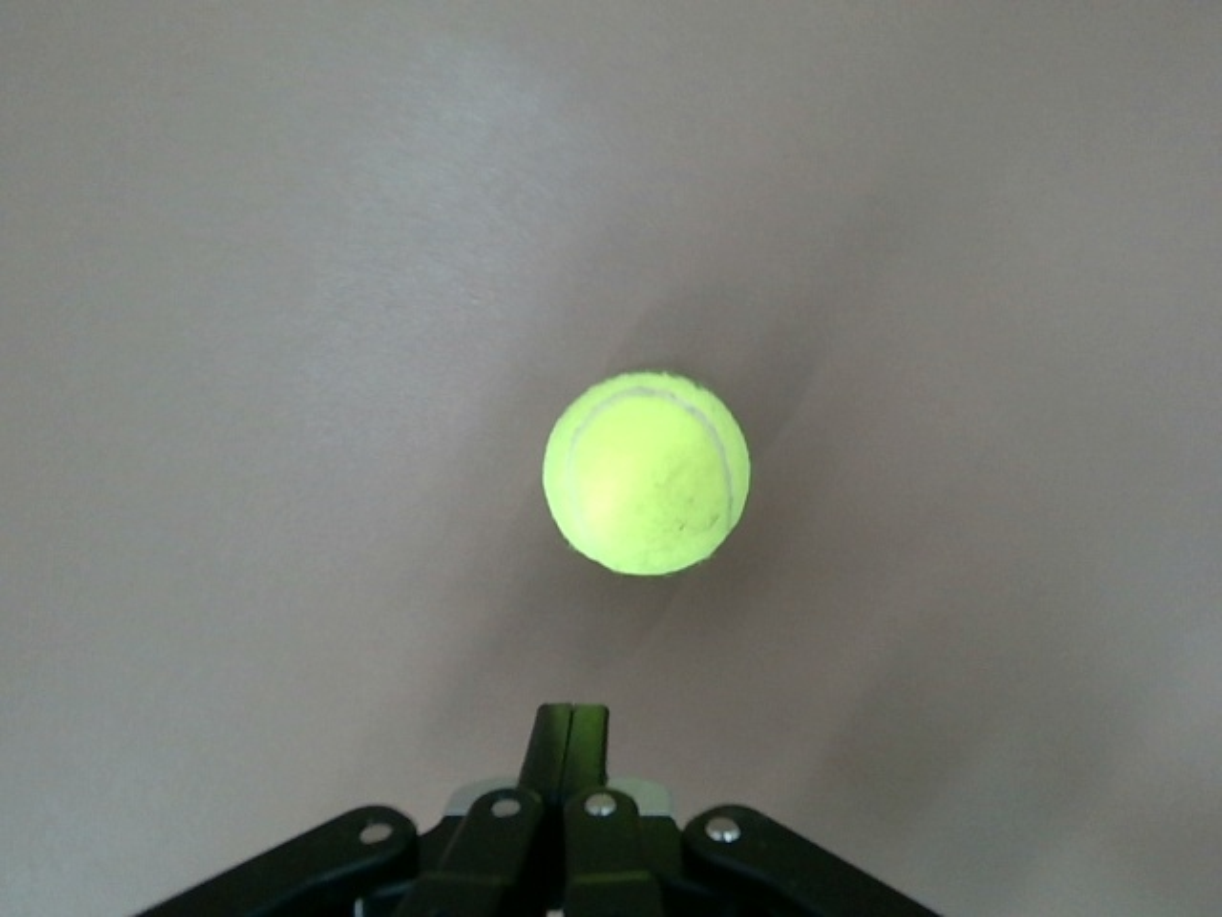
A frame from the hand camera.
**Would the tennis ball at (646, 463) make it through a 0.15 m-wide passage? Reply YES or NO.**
YES

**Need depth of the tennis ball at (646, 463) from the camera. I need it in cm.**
about 22.2 cm

